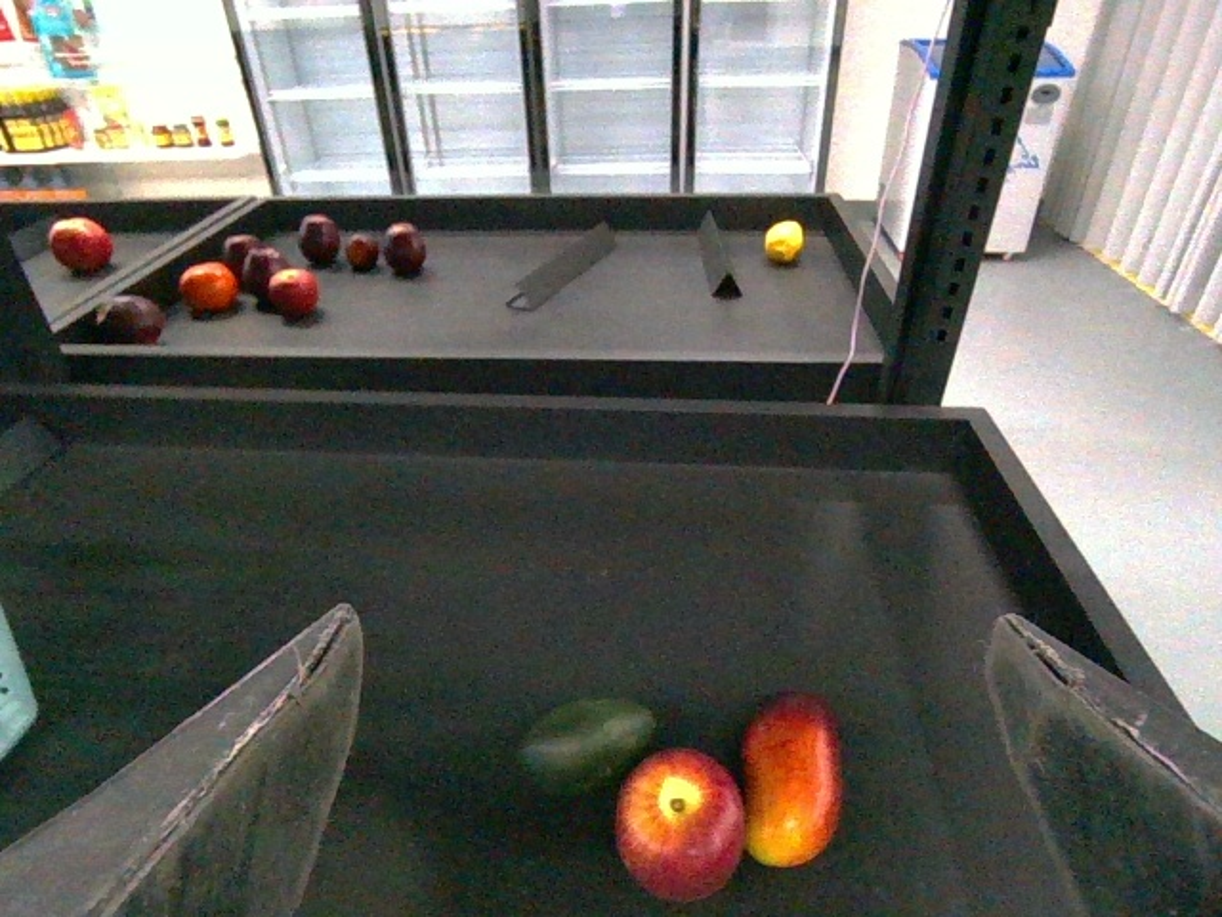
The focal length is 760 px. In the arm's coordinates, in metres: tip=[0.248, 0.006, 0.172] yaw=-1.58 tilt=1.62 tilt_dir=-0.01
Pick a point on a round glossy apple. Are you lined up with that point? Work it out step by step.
Round glossy apple: at (678, 826)
Going straight down, the gripper lands: below the picture
Offset right in the picture ≈ 0.021 m
Offset up in the picture ≈ 0.217 m
Picture right, in the arm's axes = (cos(yaw), sin(yaw)) = (cos(-1.58), sin(-1.58)) = (-0.009, -1.000)
Picture up, in the arm's axes = (-sin(yaw), cos(yaw)) = (1.000, -0.009)
Move = offset right × picture right + offset up × picture up = 0.021 × (-0.009, -1.000) + 0.217 × (1.000, -0.009) = (0.217, -0.023) m
Target = tip + move = (0.248, 0.006) + (0.217, -0.023) = (0.465, -0.017) m
Distance to move = √(0.217² + (-0.023)²) = 0.218 m
Lined up (within 0.02 m)? 0.218 ≥ 0.02, so no
